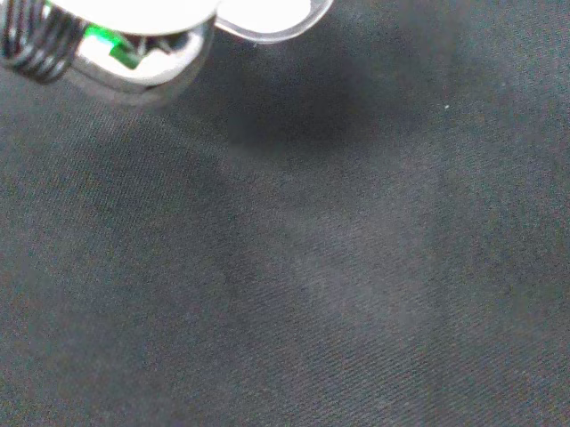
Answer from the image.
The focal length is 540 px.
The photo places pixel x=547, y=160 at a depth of 0.152 metres.
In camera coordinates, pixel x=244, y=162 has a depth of 0.134 metres.
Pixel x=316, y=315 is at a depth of 0.120 metres.
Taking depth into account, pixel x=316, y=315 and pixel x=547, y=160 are 0.082 metres apart.
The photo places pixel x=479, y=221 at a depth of 0.139 metres.
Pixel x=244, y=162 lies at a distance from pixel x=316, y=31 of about 0.051 metres.
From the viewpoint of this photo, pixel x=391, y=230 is 0.133 metres away.
